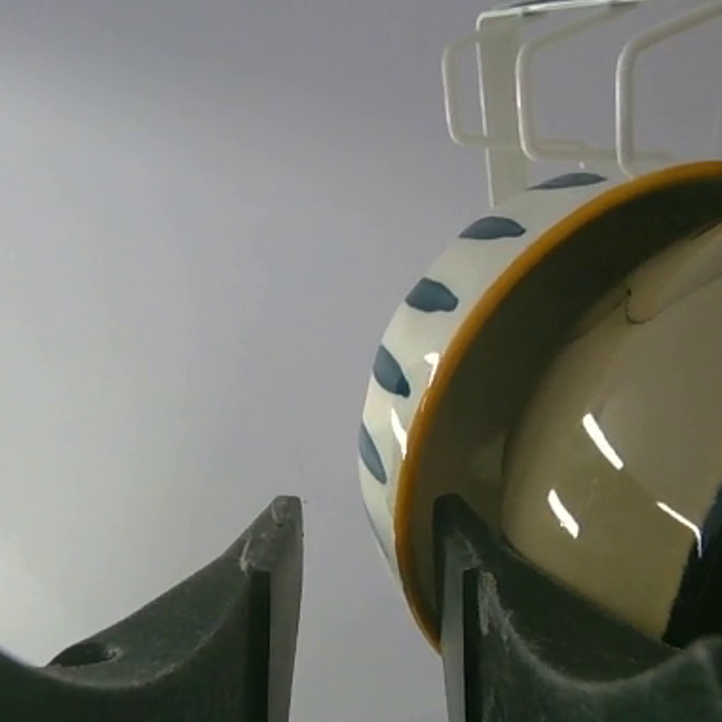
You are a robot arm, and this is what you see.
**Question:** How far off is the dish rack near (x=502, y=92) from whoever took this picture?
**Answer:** approx. 9.1 in

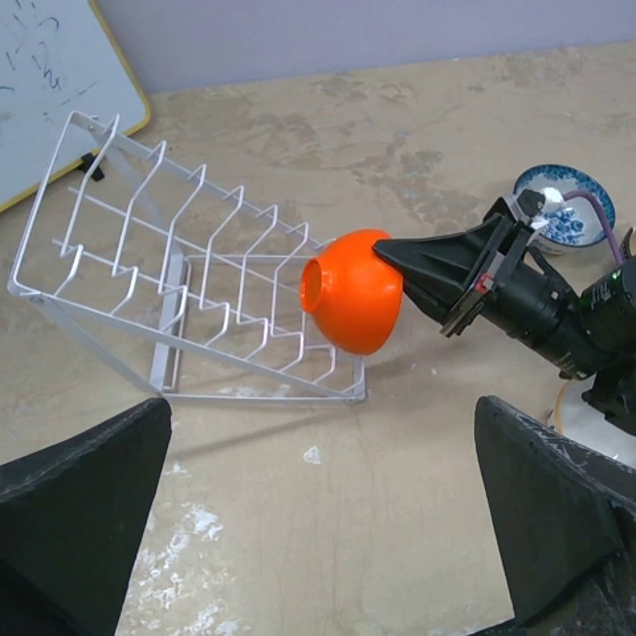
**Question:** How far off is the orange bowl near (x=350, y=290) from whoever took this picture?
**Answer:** approx. 15.8 in

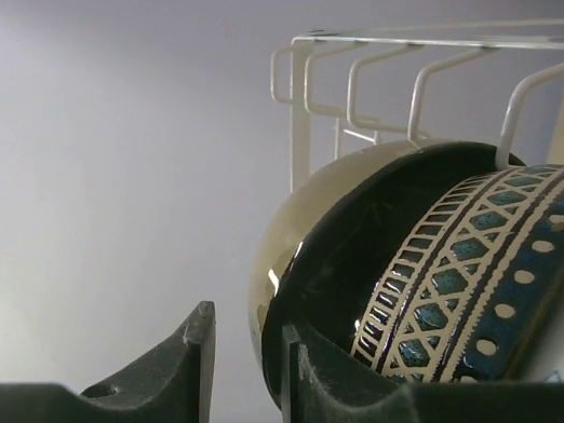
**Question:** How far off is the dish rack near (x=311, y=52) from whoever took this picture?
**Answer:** approx. 10.0 in

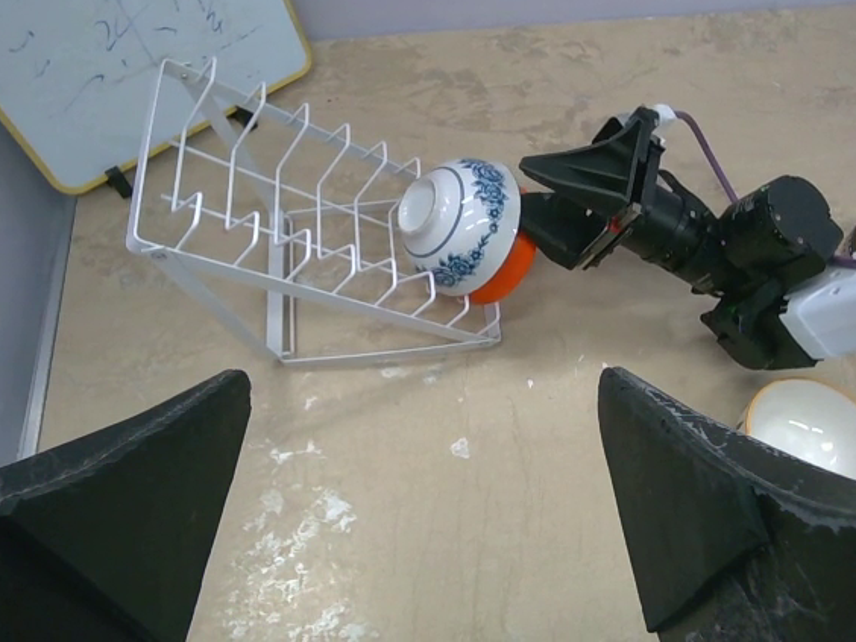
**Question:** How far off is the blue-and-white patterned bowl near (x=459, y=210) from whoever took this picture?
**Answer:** approx. 17.6 in

